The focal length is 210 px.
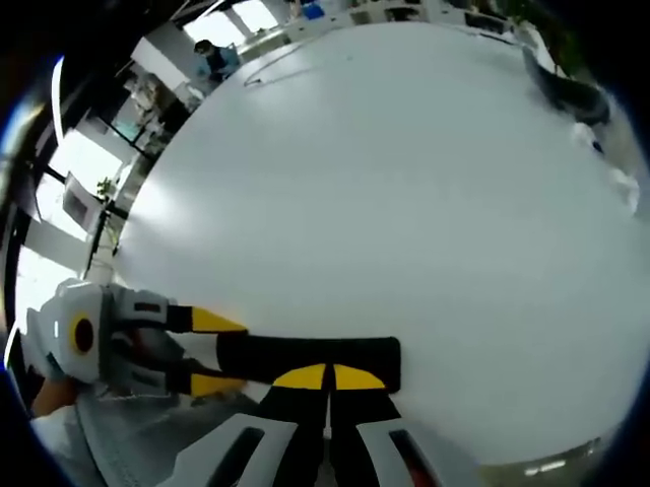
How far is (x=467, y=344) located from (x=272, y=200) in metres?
0.217

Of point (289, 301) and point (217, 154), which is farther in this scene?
point (217, 154)

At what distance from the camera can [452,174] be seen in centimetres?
15.0

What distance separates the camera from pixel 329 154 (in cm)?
20.7

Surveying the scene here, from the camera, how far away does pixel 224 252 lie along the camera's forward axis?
0.716 feet

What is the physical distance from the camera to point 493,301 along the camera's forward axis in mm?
112

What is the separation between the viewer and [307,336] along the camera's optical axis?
0.155m

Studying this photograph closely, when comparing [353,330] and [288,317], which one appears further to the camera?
[288,317]

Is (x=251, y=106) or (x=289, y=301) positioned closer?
(x=289, y=301)

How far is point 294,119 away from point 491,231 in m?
0.287

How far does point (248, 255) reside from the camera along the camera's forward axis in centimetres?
20.3

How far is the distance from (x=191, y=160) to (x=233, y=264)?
348mm

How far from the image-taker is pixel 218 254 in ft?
0.727

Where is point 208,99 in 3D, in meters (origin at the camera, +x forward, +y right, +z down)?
(0.625, -0.511, -0.709)

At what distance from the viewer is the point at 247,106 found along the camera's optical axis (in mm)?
363

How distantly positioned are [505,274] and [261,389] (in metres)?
0.210

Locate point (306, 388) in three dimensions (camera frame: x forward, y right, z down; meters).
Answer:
(0.083, -0.009, 0.055)

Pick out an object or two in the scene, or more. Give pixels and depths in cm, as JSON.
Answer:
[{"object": "broad tabletop", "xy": [406, 183], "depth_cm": 16.4}, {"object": "remote", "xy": [275, 356], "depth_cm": 14.2}]
